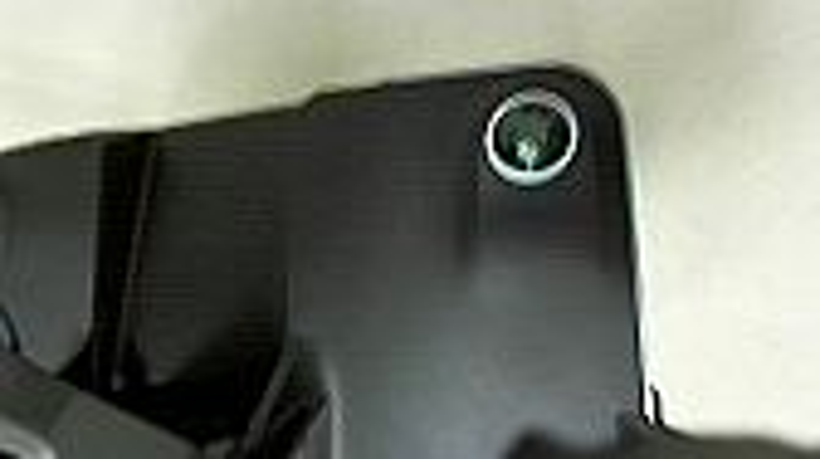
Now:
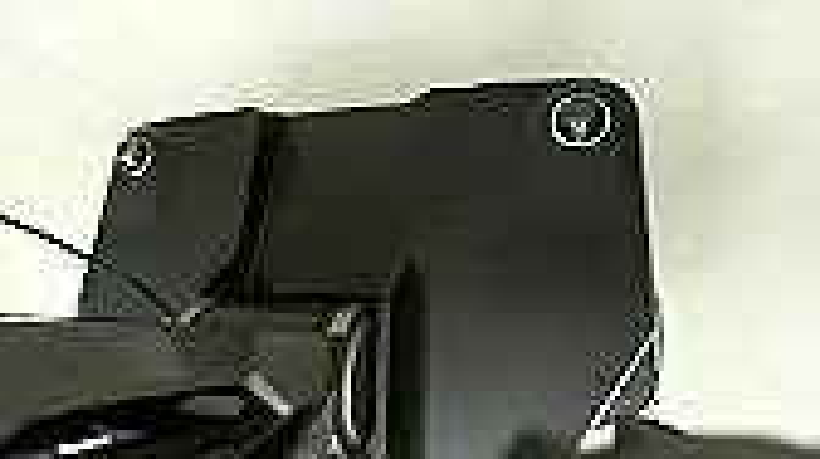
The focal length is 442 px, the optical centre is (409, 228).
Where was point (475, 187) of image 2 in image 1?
[385, 244]
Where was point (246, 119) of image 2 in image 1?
[88, 148]
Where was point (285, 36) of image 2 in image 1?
out of view
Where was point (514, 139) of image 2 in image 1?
[437, 167]
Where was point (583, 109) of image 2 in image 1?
[536, 122]
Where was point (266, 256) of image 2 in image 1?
[137, 328]
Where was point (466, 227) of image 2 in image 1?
[374, 304]
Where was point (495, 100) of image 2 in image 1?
[407, 106]
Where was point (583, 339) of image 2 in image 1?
out of view
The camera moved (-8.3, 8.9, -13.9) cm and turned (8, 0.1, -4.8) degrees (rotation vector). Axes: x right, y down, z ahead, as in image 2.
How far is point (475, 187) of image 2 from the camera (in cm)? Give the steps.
Same point in image 1: (385, 244)
Lens distortion: small
Corrected for the turn = (385, 244) rotated by (-8, -0.1, 4.8) degrees = (380, 304)
Parallax in y = 304 - 187 = 117 px
Pixels from centre = 304 - 228 = 76 px
Depth = (focal length * move down - pixels from centre * move ahead) / parallax = (442 * 8.9 - 76 * (-13.9)) / 117 = (3933.8 - (-1056.4)) / 117 = 4990.2 / 117 = 42.7 cm
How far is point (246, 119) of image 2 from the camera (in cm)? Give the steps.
Same point in image 1: (88, 148)
Lens distortion: small
Corrected for the turn = (88, 148) rotated by (-8, -0.1, 4.8) degrees = (98, 184)
Parallax in x = 98 - 246 = -148 px
Pixels from centre = 98 - 409 = -311 px
Depth = (focal length * move right - pixels from centre * move ahead) / parallax = (442 * (-8.3) - (-311) * (-13.9)) / (-148) = (-3668.6 - 4322.9) / (-148) = -7991.5 / (-148) = 54.0 cm
